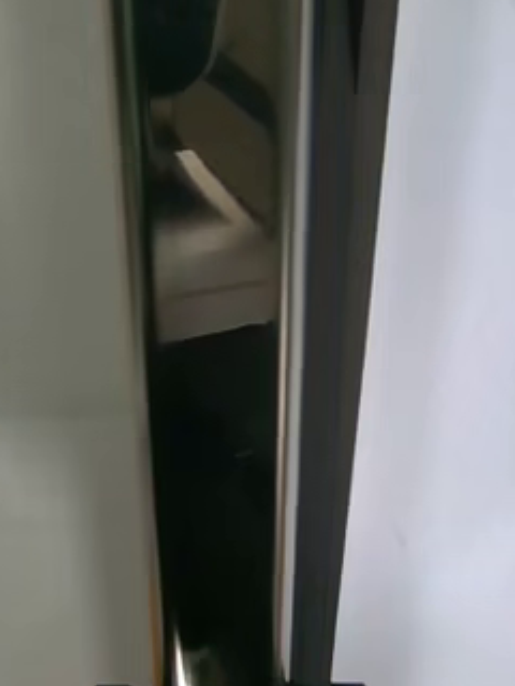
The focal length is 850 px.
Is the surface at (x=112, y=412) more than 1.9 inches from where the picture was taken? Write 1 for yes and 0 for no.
1
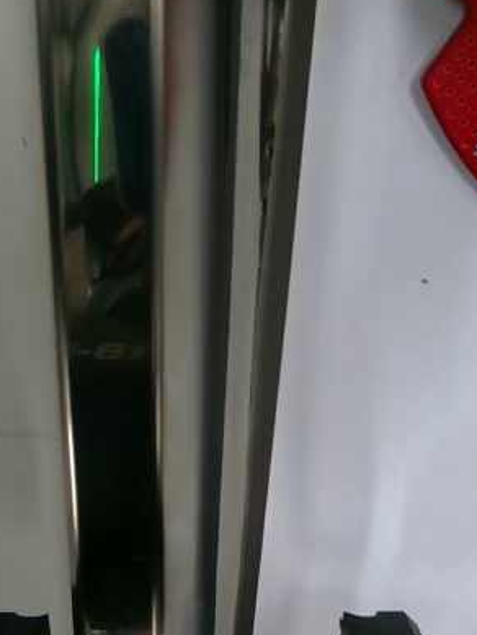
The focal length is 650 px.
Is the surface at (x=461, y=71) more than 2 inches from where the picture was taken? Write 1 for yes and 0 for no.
1
